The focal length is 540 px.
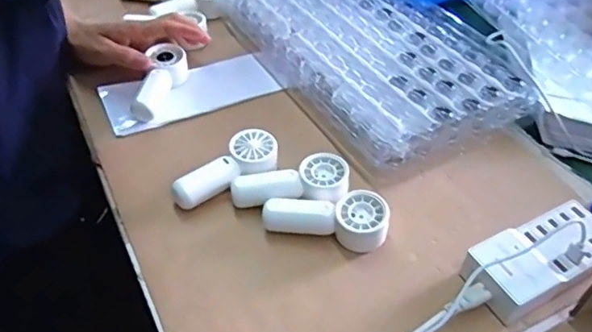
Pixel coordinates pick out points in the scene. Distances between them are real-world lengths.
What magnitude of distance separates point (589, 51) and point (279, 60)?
14.90 inches

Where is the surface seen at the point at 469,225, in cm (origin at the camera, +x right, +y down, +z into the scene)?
(16.3, 5.6, 50.2)

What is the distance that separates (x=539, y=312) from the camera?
441 mm

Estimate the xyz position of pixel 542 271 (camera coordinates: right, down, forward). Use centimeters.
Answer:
(19.8, 8.5, 42.6)

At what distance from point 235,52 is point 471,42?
0.973 ft

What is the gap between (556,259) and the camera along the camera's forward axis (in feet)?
1.46

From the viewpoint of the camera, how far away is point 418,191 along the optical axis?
1.757ft

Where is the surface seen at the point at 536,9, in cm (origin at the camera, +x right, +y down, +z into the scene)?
(32.0, -20.8, 71.3)

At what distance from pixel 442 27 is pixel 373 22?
0.286 feet

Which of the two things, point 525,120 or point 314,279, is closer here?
point 314,279

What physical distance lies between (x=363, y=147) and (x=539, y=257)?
0.19m

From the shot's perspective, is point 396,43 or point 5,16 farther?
point 396,43

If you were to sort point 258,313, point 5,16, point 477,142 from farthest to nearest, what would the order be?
1. point 477,142
2. point 5,16
3. point 258,313

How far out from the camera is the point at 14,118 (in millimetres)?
576

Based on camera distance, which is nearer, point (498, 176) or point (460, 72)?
point (498, 176)

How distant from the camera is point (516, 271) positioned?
425mm

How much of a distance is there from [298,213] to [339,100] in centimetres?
14.8

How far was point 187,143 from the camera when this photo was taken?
57.6 centimetres

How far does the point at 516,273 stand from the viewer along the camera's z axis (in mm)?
424

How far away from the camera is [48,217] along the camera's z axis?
66.1cm

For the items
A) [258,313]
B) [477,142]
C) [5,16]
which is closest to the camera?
[258,313]

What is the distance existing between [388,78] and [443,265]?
226mm

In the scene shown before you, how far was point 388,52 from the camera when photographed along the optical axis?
0.63 metres
